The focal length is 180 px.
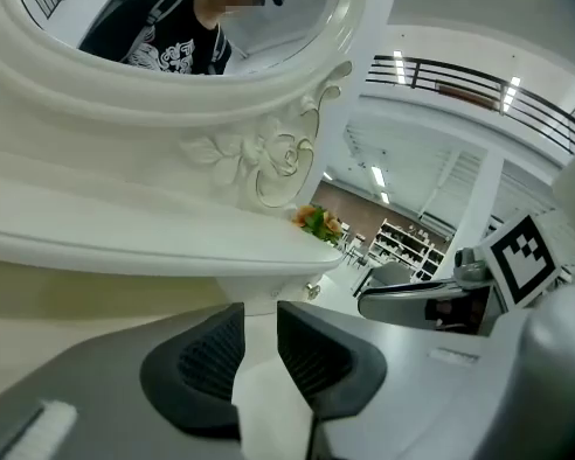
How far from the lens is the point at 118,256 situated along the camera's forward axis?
59mm

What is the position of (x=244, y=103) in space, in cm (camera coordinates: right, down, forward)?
(-4.2, -13.5, 15.6)

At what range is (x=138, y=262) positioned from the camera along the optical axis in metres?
0.066

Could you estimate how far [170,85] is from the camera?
0.321 ft

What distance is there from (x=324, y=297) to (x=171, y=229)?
0.298m

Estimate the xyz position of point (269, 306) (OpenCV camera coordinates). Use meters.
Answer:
(-0.020, 0.092, 0.203)

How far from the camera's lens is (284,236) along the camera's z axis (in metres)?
0.231

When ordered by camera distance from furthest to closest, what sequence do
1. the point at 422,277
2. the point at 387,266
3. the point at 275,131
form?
the point at 422,277 > the point at 387,266 > the point at 275,131

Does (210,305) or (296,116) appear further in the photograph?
(296,116)

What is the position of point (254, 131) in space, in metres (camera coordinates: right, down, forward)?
(-0.039, -0.124, 0.197)

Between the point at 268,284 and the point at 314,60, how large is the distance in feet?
0.986

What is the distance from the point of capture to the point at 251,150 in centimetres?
20.7

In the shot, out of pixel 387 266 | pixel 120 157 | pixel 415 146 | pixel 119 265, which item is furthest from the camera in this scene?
pixel 415 146

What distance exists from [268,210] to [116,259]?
0.782ft

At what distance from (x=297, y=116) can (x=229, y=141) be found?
114 millimetres

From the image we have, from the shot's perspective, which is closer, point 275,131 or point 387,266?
point 275,131

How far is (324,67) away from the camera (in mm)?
202

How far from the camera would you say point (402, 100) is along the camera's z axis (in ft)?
5.740

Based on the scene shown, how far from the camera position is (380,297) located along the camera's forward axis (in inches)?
6.57

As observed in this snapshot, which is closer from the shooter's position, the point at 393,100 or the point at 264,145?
the point at 264,145

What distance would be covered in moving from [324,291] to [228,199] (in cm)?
26.2

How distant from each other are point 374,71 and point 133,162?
3518mm

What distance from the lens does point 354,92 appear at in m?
0.365
